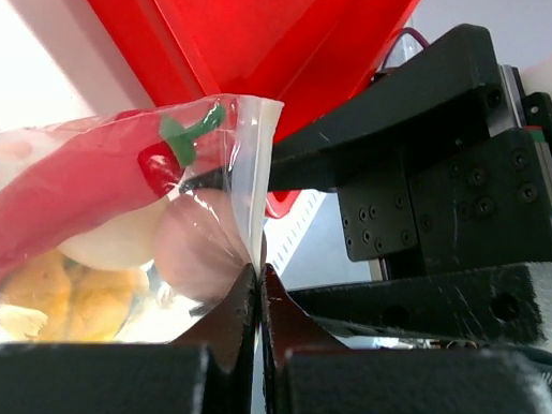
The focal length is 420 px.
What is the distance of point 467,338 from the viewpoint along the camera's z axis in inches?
4.84

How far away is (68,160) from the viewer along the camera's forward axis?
0.472ft

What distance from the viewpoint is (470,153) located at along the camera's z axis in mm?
140

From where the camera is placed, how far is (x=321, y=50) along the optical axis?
454 mm

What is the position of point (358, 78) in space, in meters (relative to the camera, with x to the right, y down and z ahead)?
(0.076, -0.120, 0.395)

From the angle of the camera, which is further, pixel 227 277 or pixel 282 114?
pixel 282 114

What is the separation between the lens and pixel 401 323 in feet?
0.46

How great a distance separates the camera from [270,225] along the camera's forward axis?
1.433 feet

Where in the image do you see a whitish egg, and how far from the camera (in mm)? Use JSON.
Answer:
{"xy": [119, 248], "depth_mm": 153}

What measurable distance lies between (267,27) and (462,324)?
34.3 centimetres

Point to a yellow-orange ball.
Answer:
(42, 297)

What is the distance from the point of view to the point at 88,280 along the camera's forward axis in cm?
16.7

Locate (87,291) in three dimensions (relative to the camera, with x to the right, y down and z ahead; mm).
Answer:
(-79, 35, 169)

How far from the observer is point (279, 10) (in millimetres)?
406

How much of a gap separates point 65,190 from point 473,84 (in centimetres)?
13.8

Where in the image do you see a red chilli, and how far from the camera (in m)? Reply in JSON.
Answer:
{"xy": [55, 193], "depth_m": 0.146}

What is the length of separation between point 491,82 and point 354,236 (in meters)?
0.09

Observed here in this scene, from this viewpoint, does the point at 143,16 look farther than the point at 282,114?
No

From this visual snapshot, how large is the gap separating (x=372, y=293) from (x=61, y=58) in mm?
225

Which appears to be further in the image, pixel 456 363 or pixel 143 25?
pixel 143 25

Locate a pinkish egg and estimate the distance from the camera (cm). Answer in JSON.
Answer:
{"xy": [196, 248], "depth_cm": 14.2}
